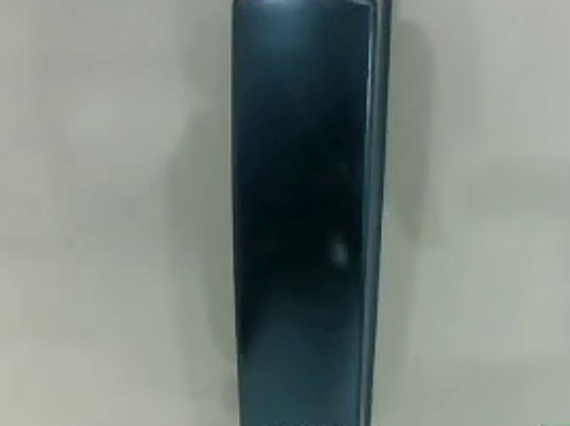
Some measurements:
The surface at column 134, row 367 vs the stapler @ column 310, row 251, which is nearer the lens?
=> The stapler @ column 310, row 251.
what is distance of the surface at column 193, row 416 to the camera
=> About 8.5 in.
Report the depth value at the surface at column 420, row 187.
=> About 7.7 in.
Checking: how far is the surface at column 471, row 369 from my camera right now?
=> About 8.0 in.
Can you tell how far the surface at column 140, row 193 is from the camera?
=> About 8.1 in.
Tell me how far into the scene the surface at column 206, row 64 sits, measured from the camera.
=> About 7.8 in.
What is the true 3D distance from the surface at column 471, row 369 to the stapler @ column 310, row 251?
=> About 3.0 in.
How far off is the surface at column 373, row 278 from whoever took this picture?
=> About 6.6 in.
